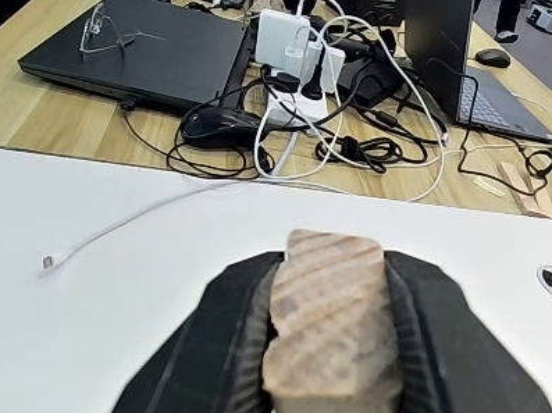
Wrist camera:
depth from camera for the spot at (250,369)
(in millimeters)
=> ~64 millimeters.
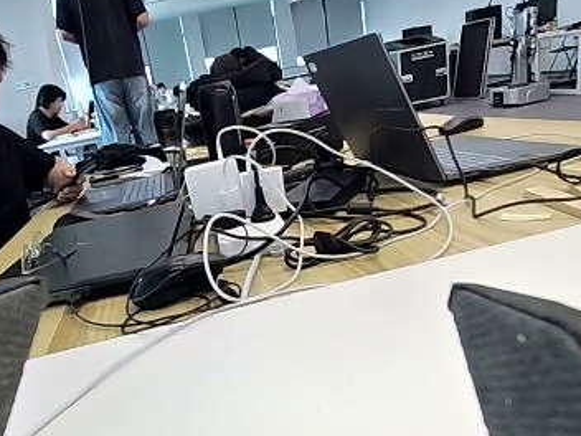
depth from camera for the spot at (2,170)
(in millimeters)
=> ~1127 millimeters.
